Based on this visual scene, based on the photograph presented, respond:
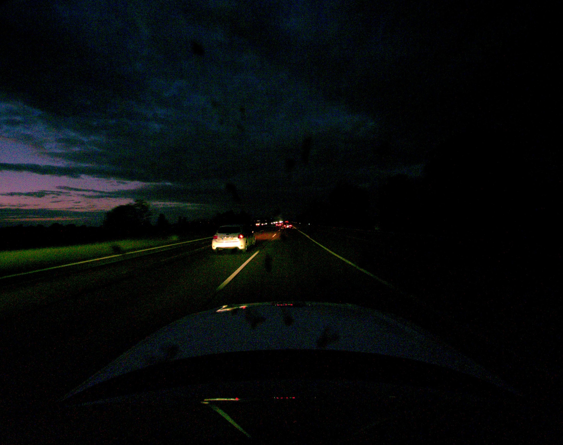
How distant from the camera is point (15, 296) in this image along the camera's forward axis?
11.9 ft

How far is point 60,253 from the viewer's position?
29.5ft

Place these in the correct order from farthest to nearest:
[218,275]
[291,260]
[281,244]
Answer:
[281,244]
[291,260]
[218,275]

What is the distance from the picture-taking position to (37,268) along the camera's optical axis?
7783 millimetres

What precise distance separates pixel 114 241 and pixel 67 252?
2.68 metres

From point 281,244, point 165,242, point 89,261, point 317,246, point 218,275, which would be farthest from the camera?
point 165,242

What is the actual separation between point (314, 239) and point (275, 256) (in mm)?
9607

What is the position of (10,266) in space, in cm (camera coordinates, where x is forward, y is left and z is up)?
(724, 944, -152)

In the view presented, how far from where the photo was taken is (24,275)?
6.67 metres

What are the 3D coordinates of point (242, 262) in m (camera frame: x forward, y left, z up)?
(8.15, 1.65, -1.58)

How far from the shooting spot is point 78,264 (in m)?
8.37

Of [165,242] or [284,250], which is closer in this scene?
[284,250]

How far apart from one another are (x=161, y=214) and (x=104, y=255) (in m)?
51.3

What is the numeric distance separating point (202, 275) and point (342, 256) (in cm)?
573

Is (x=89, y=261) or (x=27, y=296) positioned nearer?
(x=27, y=296)

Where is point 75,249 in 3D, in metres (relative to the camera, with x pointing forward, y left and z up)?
(9.60, 9.59, -1.28)

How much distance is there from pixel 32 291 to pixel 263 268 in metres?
5.01

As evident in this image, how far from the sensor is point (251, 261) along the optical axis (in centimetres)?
834

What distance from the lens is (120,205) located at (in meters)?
43.2

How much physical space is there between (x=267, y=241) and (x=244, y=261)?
9.35 m

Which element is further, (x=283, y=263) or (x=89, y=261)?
(x=89, y=261)

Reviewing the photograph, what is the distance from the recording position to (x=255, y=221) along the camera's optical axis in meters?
77.2

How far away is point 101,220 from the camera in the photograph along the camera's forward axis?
136 ft
